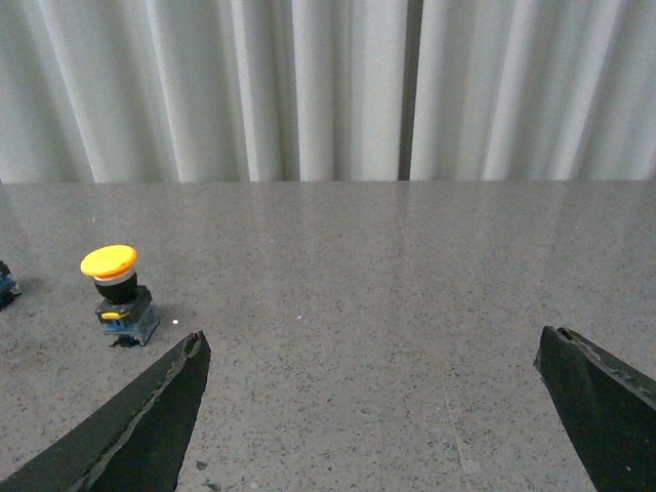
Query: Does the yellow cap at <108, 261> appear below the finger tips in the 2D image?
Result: no
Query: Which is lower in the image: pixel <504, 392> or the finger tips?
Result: pixel <504, 392>
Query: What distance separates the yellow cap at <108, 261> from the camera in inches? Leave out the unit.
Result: 11.8
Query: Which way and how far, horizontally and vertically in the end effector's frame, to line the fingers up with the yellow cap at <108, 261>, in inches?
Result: left by 6.7, down by 3.4
